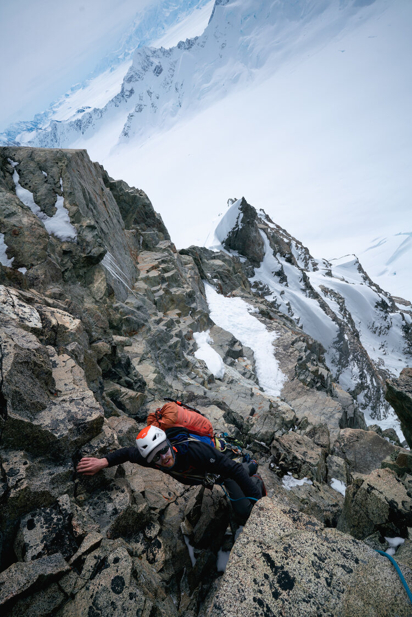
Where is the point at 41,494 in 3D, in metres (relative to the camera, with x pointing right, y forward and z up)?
(-2.14, 3.80, -2.43)

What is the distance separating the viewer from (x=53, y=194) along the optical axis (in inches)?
492

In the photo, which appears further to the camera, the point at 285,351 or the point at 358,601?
the point at 285,351

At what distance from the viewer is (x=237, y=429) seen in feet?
35.8

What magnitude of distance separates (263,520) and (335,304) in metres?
63.6

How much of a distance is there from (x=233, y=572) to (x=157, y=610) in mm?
1089

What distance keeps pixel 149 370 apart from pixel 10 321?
780 centimetres

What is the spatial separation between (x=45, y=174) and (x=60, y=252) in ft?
13.6

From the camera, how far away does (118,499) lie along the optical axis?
438 cm

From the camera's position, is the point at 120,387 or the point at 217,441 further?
the point at 120,387

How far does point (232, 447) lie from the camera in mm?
5676

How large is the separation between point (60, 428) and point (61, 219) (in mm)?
10326

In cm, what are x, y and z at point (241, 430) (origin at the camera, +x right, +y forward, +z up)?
(138, 1134, -473)

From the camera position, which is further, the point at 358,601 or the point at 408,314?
the point at 408,314

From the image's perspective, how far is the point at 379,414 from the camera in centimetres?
4091

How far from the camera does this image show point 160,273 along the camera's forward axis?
73.5 ft

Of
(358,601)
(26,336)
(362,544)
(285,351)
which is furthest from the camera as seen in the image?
(285,351)

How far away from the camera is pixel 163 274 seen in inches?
893

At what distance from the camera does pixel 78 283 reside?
11.9m

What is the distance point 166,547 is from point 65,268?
381 inches

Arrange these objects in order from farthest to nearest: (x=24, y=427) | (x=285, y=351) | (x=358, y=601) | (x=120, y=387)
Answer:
(x=285, y=351) → (x=120, y=387) → (x=24, y=427) → (x=358, y=601)

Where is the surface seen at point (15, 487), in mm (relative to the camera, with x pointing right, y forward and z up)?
(-2375, 3635, -2232)

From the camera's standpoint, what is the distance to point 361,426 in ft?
74.4
